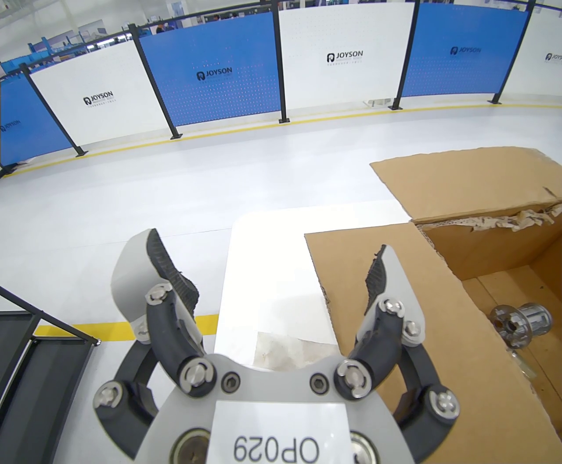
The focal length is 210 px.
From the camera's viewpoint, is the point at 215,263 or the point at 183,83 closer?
the point at 215,263

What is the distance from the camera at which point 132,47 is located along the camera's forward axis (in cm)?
203.7

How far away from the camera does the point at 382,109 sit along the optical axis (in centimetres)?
263.2

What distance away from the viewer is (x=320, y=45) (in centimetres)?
212.7

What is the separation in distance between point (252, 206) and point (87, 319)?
118.0 centimetres

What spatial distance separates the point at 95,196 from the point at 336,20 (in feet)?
9.594

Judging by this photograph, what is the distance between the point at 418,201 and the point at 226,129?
9.349ft

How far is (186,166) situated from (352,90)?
212.3 centimetres

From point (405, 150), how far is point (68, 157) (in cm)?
404.5

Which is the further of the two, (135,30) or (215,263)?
(135,30)

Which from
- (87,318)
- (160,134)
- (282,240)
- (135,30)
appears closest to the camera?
(282,240)

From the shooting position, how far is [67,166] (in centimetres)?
242.7

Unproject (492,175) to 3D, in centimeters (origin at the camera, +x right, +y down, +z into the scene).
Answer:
(30.1, -8.5, 26.6)

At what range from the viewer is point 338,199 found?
1522 millimetres

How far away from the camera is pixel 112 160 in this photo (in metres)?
2.386

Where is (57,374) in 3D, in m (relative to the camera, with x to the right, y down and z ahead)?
(-0.977, 0.623, 0.859)

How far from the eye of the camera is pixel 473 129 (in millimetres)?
2108

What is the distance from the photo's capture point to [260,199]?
5.265ft

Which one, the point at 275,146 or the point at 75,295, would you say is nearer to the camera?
the point at 75,295

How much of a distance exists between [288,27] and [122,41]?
173.1 cm

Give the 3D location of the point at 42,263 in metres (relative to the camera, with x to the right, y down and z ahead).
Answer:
(-1.616, 0.185, 1.365)

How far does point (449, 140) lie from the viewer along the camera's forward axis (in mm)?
1985

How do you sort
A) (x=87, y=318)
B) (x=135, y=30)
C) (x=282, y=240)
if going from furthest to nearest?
(x=135, y=30)
(x=87, y=318)
(x=282, y=240)
